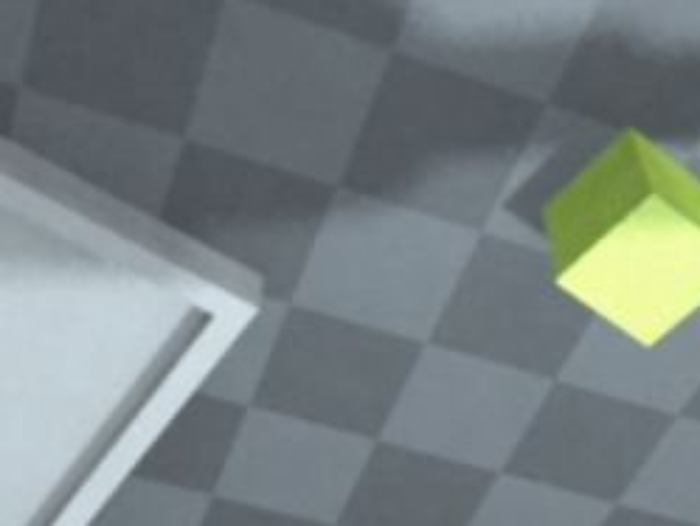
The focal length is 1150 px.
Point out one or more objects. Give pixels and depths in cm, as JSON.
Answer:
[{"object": "block", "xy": [639, 237], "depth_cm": 21.4}]

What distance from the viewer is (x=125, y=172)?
0.239 m

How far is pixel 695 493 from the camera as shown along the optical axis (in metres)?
0.289

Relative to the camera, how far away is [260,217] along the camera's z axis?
24.4cm

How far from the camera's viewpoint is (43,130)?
233mm

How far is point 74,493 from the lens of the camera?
280mm

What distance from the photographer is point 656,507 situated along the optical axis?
0.960 feet

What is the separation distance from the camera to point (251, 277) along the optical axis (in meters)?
0.251
